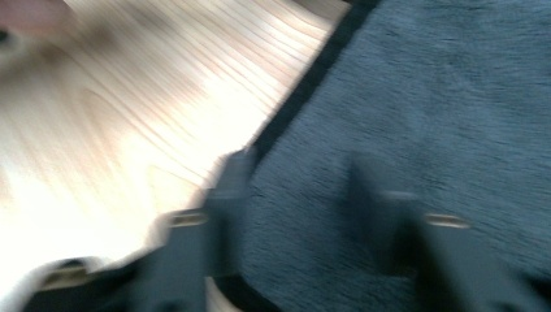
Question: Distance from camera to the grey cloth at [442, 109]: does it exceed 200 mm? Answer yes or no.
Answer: No

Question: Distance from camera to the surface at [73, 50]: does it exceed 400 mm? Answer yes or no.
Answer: No

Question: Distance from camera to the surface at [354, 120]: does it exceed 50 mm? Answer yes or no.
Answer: Yes

